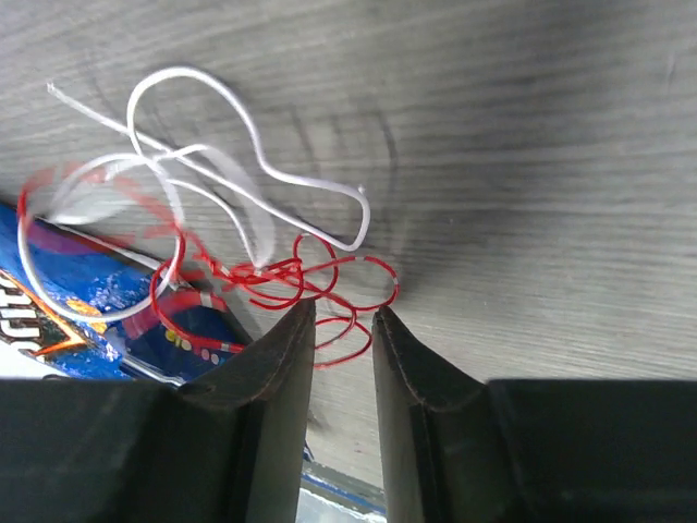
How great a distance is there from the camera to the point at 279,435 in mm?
79

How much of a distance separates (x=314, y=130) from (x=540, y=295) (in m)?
0.08

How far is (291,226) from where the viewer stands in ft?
0.47

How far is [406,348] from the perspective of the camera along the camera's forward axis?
101mm

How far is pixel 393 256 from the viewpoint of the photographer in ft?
0.43

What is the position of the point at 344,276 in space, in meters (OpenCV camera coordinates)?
(-0.002, 0.005, 0.151)

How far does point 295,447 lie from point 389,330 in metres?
0.04

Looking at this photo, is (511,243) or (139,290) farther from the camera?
(139,290)

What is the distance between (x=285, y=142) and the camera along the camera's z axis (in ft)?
0.39

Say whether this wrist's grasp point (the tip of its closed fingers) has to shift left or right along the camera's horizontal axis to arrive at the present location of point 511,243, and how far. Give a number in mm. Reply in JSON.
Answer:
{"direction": "right", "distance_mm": 44}

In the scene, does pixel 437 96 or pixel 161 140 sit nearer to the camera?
pixel 437 96

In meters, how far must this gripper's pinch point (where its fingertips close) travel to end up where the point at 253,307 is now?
0.07

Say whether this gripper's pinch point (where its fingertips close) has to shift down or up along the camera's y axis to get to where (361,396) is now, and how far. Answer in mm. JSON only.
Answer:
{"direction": "down", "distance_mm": 53}

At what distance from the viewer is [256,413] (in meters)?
0.06

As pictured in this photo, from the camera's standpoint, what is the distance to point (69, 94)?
146 millimetres

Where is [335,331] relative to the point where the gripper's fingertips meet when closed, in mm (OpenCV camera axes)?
(-3, 12, 34)

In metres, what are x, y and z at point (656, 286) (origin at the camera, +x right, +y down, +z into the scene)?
(0.072, 0.006, 0.099)

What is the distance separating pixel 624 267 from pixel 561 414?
8.3cm

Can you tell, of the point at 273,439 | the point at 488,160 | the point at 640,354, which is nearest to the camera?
the point at 273,439

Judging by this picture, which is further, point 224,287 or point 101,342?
point 101,342

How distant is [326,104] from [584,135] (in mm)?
57

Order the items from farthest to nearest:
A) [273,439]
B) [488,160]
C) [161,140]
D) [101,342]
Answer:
[101,342], [161,140], [488,160], [273,439]

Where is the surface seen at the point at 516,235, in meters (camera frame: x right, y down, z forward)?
(0.042, -0.006, 0.107)

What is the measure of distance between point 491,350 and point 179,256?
137mm

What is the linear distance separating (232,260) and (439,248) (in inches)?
3.71

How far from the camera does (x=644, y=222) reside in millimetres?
90

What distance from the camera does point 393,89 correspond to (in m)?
0.09
